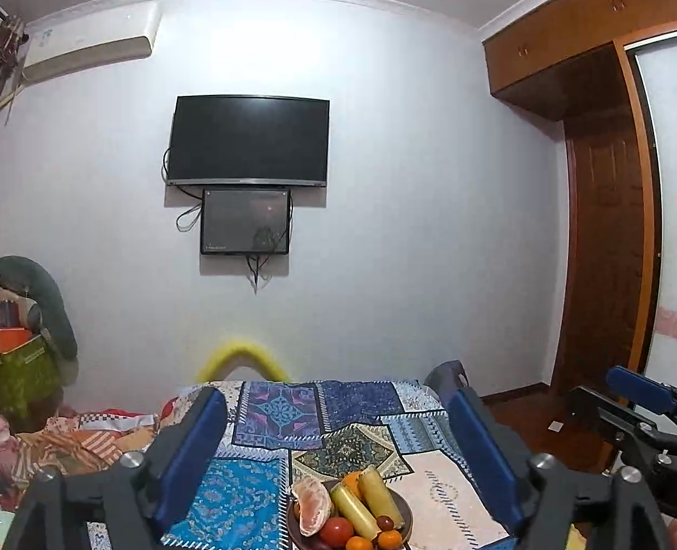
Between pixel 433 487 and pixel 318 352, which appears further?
pixel 318 352

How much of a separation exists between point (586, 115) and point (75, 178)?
3.054 metres

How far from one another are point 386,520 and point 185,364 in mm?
1340

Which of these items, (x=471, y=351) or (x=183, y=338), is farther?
(x=471, y=351)

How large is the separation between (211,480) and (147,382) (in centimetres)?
116.9

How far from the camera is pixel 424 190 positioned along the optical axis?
66.72 inches

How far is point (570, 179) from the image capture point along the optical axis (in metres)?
1.874

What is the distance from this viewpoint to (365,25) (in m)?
1.533

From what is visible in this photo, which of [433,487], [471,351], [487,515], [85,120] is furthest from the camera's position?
[471,351]

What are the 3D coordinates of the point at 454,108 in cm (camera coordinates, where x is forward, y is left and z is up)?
(171.3, -66.8, 98.2)

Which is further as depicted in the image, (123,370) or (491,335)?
(491,335)

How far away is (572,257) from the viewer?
190.6cm

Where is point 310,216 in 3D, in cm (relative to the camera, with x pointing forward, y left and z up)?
(155.5, 12.9, 27.3)

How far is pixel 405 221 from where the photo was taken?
1680 mm

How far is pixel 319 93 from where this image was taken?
1.511 metres

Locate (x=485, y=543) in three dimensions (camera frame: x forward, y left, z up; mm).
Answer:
(349, -226, -400)

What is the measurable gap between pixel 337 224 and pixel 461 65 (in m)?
1.337

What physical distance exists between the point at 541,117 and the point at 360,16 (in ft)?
4.684

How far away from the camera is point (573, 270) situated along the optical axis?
6.216 ft

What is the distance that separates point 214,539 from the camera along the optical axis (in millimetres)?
350

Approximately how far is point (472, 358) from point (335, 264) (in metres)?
1.029

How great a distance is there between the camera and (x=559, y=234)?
6.591 ft

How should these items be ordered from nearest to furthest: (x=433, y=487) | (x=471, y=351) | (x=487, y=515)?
(x=487, y=515)
(x=433, y=487)
(x=471, y=351)
